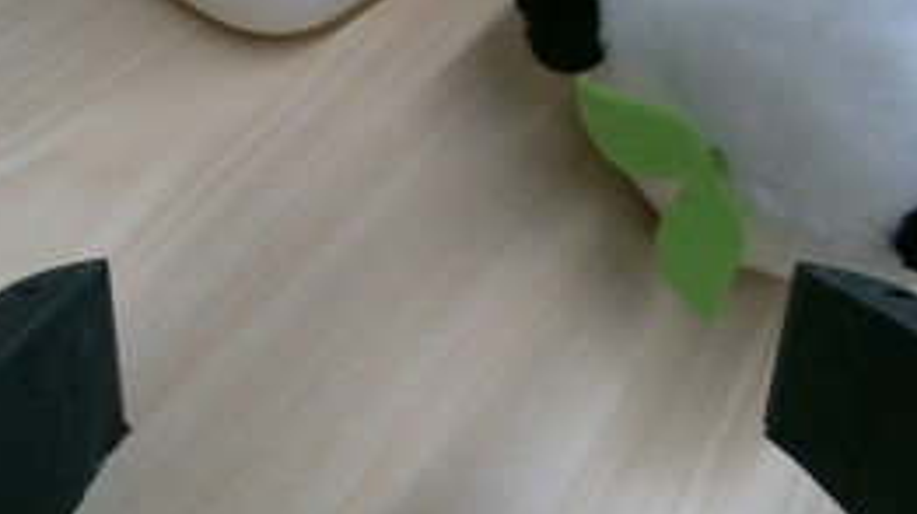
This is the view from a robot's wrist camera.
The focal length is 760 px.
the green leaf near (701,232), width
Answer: Roughly 2.0cm.
